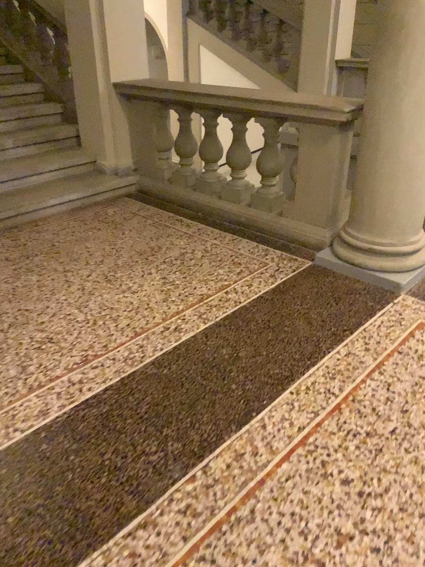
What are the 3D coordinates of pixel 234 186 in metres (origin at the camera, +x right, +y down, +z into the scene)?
(0.16, -0.65, 3.38)

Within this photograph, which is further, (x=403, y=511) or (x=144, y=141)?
(x=144, y=141)

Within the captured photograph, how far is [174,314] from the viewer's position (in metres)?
2.34

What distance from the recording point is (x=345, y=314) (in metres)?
2.34

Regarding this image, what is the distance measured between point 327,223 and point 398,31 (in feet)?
3.44

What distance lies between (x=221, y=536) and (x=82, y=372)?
0.91 metres

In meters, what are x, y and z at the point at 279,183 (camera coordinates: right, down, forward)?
(0.44, -0.61, 3.06)

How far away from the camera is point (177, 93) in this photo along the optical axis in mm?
3312

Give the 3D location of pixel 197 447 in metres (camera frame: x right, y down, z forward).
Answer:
(-0.05, 0.58, 1.61)

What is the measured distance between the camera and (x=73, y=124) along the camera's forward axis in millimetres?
4371

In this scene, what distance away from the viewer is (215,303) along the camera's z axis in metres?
2.43

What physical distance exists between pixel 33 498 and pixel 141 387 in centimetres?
57

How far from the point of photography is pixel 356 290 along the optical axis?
8.36ft

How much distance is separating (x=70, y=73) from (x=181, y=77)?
3.47ft

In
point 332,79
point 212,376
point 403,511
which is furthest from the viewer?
point 332,79

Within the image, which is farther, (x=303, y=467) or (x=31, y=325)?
(x=31, y=325)

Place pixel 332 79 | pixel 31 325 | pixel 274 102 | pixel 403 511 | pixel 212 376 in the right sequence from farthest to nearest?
pixel 274 102 > pixel 332 79 > pixel 31 325 > pixel 212 376 > pixel 403 511

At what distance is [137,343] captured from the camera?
7.00ft

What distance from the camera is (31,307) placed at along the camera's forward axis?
94.6 inches

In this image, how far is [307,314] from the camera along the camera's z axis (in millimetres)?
2346

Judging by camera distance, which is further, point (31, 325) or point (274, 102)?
point (274, 102)

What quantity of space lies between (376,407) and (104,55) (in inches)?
126

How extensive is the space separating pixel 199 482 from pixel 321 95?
81.2 inches
